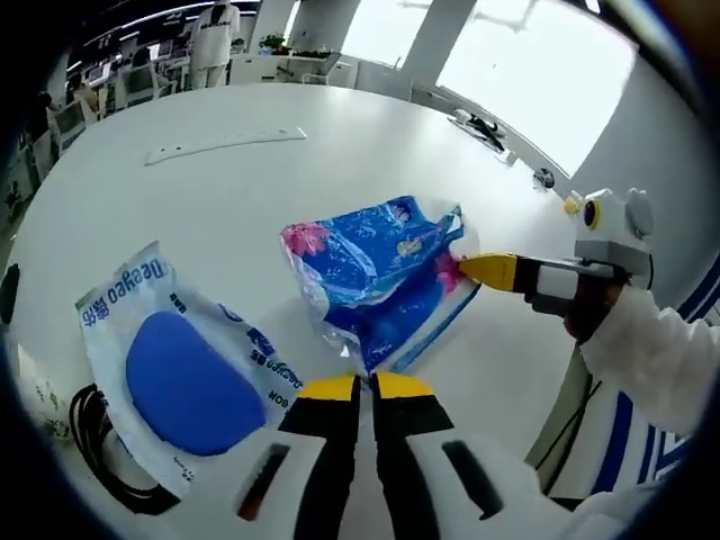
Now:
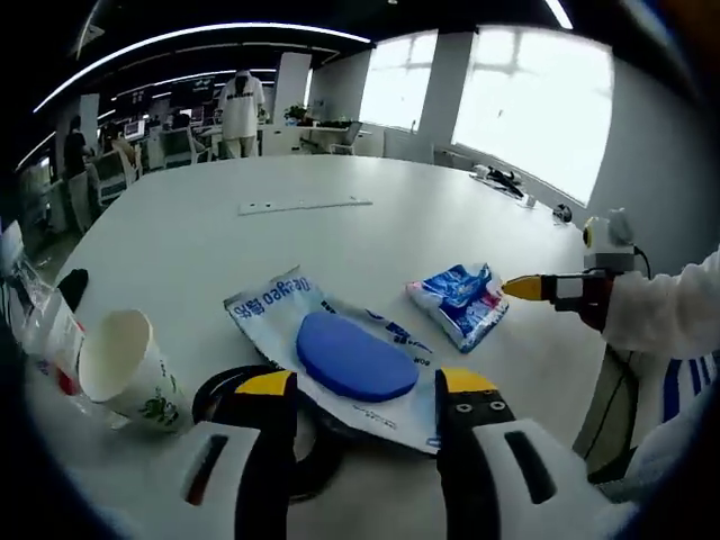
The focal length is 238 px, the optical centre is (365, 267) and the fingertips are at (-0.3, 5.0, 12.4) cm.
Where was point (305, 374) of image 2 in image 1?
[130, 404]
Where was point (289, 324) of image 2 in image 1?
[129, 331]
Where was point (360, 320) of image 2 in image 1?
[214, 322]
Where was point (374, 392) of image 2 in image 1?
[196, 444]
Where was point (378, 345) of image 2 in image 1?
[220, 370]
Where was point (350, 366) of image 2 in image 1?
[175, 401]
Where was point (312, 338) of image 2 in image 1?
[140, 355]
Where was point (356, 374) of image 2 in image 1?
[179, 414]
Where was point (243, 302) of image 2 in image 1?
[91, 303]
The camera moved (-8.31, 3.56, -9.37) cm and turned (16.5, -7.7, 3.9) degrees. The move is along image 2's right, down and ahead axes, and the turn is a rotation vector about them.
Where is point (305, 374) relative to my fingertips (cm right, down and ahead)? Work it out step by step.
In image 1: (130, 404)
Lens distortion: too large to triangulate
Estimated depth ≈ 15.3 cm
Right of the camera ≈ -4.3 cm
Down from the camera ≈ 7.6 cm
From the fingertips = (right, down, depth) - fingertips = (-4.3, 7.6, 15.3) - (-0.3, 5.0, 12.4) = (-4.0, 2.6, 2.9) cm
If I closed now, would that point be between the fingertips? no
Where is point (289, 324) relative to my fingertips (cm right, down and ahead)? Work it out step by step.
In image 1: (129, 331)
Lens distortion: too large to triangulate
Estimated depth ≈ 19.7 cm
Right of the camera ≈ -6.7 cm
Down from the camera ≈ 5.0 cm
From the fingertips = (right, down, depth) - fingertips = (-6.7, 5.0, 19.7) - (-0.3, 5.0, 12.4) = (-6.4, 0.0, 7.3) cm
If I closed now, would that point be between the fingertips? no
